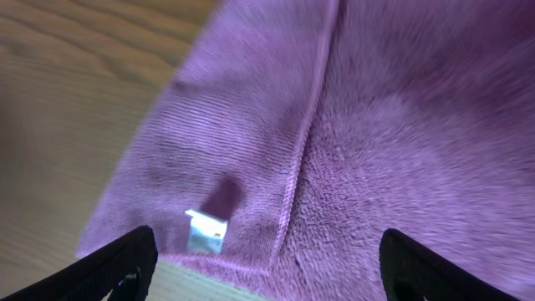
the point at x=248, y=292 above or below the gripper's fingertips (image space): below
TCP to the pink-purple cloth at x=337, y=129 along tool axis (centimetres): 7.0
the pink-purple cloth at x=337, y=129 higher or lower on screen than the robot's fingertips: higher
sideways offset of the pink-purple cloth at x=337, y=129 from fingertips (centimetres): 4.0 right
